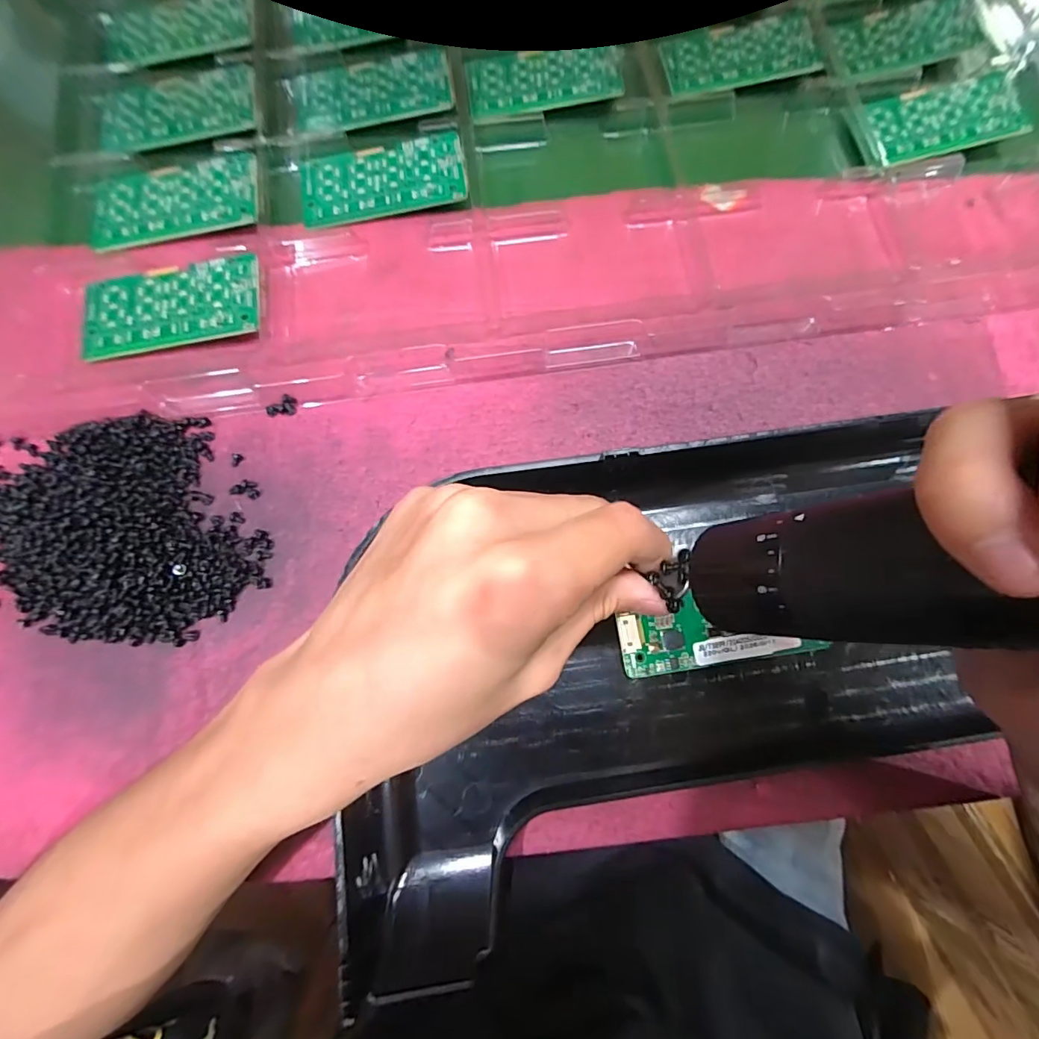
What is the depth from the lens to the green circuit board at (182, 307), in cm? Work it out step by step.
Edge pixels: (82, 324), (260, 291)
True span across the view ≈ 9.5 cm
Apparent span = √((260 − 82)² + (324 − 291)²) = 181 px
Focal length ≈ 500 px
Depth = focal length × true span ÷ apparent span = 500 × 9.5 ÷ 181 = 26.2 cm
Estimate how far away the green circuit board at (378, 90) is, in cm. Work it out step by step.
Edge pixels: (287, 110), (449, 78)
True span across the view ≈ 10.3 cm
Apparent span = √((449 − 287)² + (110 − 78)²) = 165 px
Depth = focal length × true span ÷ apparent span = 500 × 10.3 ÷ 165 = 31.2 cm
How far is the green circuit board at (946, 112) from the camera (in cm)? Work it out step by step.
Edge pixels: (866, 139), (1019, 98)
True span across the view ≈ 9.7 cm
Apparent span = √((1019 − 866)² + (139 − 98)²) = 158 px
Depth = focal length × true span ÷ apparent span = 500 × 9.7 ÷ 158 = 30.7 cm
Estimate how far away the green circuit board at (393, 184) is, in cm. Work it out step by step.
Edge pixels: (300, 196), (465, 164)
True span across the view ≈ 9.6 cm
Apparent span = √((465 − 300)² + (196 − 164)²) = 168 px
Depth = focal length × true span ÷ apparent span = 500 × 9.6 ÷ 168 = 28.6 cm
